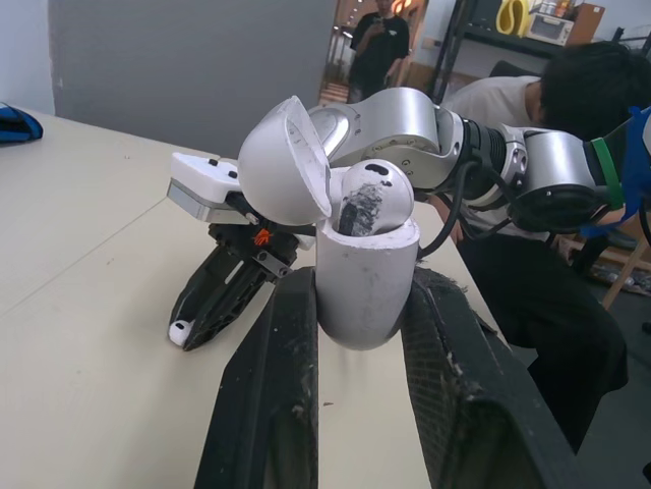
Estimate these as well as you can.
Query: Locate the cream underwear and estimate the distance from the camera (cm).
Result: I don't see the cream underwear anywhere in the frame.
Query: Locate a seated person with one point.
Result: x=557, y=295
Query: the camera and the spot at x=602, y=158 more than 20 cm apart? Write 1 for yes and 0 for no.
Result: 1
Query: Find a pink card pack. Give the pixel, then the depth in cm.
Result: This image doesn't seem to have a pink card pack in it.
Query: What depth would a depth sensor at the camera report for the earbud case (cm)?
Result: 7.7 cm
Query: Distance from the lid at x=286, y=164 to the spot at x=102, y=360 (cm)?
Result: 21.6 cm
